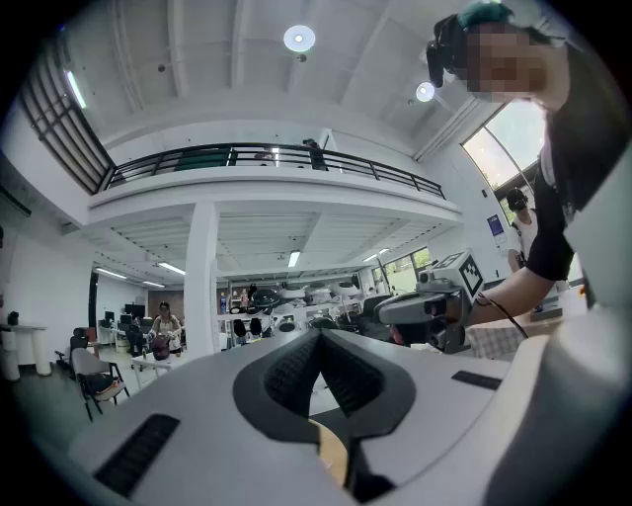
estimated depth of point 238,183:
1.5 metres
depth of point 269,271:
1.5 metres
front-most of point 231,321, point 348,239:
point 231,321
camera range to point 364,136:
3.0 metres
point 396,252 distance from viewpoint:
5.4 metres
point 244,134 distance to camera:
3.3 metres
